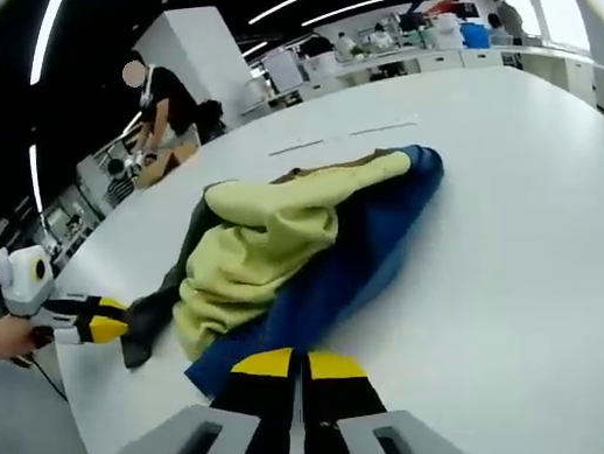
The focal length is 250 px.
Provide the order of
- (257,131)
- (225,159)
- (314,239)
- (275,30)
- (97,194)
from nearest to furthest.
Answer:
(314,239)
(225,159)
(257,131)
(97,194)
(275,30)

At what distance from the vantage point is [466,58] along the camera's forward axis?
4.452ft

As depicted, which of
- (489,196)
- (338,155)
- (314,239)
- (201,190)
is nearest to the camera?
(314,239)

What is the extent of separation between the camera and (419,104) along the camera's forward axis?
0.419m

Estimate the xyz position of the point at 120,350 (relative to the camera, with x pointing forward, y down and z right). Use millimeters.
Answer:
(198, 139, -205)

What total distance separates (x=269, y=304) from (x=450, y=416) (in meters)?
0.124

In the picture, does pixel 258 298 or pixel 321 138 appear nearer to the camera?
pixel 258 298

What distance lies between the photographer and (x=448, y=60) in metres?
1.448

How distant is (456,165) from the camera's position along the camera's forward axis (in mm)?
219

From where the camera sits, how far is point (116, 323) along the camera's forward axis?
7.74 inches

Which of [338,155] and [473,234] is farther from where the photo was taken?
[338,155]

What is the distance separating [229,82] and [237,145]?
2387mm

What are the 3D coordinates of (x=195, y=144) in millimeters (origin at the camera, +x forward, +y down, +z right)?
(1332, -504, -637)

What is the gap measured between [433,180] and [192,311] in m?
0.221

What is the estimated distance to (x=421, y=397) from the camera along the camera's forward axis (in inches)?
3.48

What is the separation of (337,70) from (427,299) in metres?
2.514

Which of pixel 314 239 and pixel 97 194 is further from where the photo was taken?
pixel 97 194

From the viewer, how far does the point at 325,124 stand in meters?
0.526

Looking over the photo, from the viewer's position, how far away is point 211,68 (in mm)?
2322

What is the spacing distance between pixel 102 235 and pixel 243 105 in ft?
7.773

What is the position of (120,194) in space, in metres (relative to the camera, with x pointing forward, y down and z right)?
(2.158, -0.377, -1.973)

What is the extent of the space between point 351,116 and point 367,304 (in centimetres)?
47.4

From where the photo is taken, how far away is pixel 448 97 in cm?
40.1
